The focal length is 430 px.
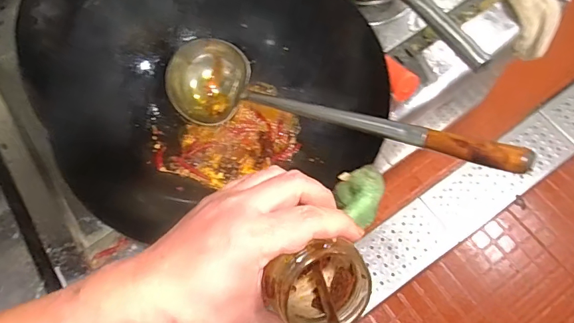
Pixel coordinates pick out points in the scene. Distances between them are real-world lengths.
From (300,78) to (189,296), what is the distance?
0.49 m

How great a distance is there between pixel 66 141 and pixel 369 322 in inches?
43.98

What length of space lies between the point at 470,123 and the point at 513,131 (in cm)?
17.7

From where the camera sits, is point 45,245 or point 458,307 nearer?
point 45,245

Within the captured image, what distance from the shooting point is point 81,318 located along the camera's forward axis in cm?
25.0

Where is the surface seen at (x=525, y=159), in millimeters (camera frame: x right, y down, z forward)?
(241, -2, 437)

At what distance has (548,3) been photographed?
78.9 centimetres

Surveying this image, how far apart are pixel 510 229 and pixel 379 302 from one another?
549 mm

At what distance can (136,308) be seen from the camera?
25.1cm

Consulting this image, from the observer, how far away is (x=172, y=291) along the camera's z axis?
0.807 ft

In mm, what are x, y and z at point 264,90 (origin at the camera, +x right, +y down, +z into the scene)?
(-36, -116, 704)

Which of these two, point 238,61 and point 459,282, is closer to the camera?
point 238,61

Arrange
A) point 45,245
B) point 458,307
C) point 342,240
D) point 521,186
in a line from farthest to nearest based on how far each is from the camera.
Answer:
point 521,186 > point 458,307 > point 45,245 > point 342,240

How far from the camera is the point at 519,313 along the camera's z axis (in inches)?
55.43

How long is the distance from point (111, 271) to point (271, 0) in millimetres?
534

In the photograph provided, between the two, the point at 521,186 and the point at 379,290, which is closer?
the point at 379,290

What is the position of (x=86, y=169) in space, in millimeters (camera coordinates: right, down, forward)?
(-266, 10, 573)

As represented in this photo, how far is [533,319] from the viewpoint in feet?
4.61

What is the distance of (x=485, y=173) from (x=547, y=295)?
0.45m

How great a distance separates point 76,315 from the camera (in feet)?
0.83

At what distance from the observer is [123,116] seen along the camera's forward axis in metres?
0.59

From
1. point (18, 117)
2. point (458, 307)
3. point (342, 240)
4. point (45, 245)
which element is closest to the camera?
point (342, 240)

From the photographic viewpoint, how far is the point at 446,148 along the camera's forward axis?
1.563ft
